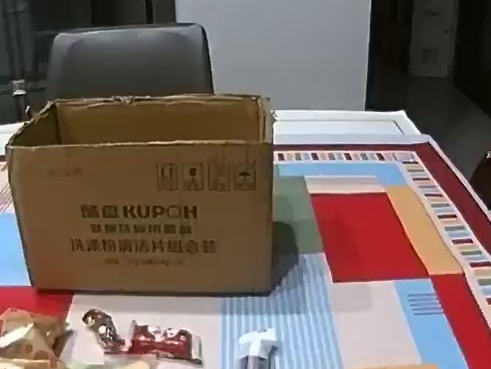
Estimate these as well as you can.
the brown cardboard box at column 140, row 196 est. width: 22.4 centimetres.
